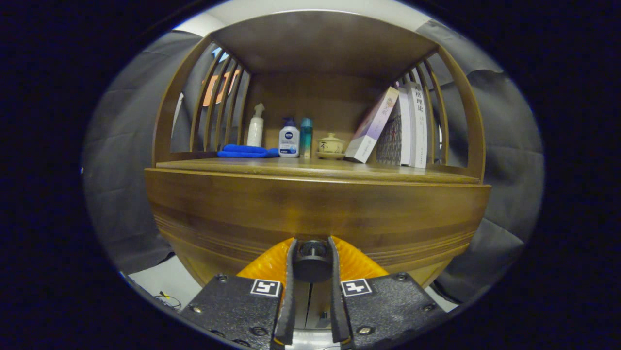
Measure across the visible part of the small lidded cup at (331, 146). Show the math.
Physical span ≈ 7.0 cm
Opposite edges: (318, 146), (343, 146)
Span in the image = 343 - 318 = 25 px
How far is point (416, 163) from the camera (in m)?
0.315
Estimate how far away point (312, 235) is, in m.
0.144
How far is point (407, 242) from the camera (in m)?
0.146
